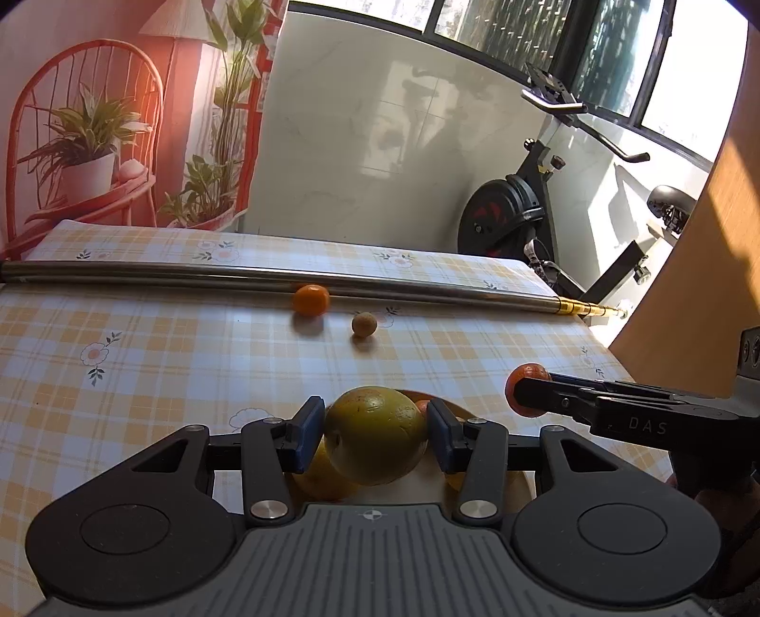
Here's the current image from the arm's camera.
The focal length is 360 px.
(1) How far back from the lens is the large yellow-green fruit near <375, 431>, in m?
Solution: 0.131 m.
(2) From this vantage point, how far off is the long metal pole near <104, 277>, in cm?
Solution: 32.1 cm.
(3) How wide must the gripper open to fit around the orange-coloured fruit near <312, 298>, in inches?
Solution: 1.6 in.
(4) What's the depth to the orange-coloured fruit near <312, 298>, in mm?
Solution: 377 mm.
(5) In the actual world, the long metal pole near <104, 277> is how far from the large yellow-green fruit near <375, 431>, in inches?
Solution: 14.9 in.
